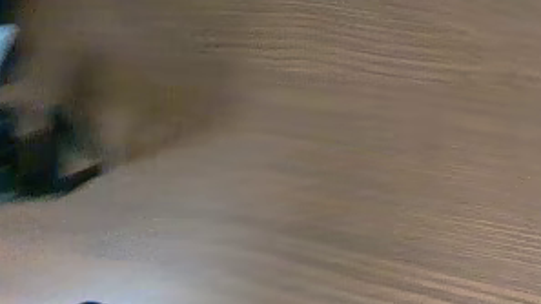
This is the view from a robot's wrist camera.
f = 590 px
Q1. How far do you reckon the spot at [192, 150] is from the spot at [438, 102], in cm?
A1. about 20.2cm

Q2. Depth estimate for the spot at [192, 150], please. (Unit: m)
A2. about 0.496m

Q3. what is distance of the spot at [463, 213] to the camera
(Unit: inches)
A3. about 15.7in

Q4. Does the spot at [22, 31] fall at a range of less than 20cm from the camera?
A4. no

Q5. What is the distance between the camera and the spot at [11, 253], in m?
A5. about 0.565m

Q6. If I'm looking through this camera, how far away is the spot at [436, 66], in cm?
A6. about 41.4cm

